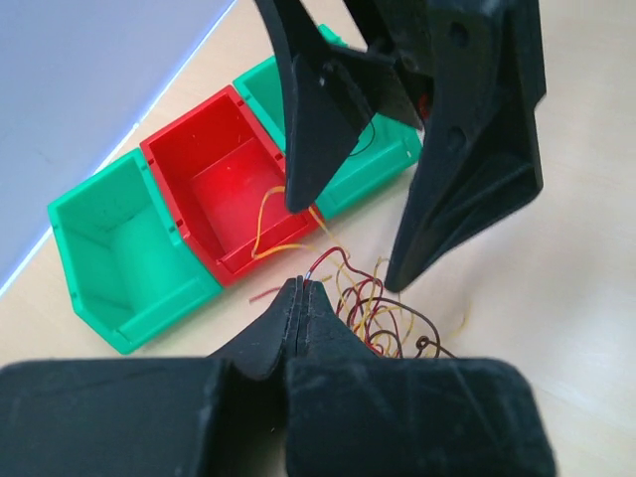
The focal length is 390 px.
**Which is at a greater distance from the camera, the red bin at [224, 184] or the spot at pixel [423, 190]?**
The red bin at [224, 184].

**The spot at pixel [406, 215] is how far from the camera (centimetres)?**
About 15.8 centimetres.

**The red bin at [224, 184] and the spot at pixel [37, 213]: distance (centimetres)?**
About 25.4 centimetres.

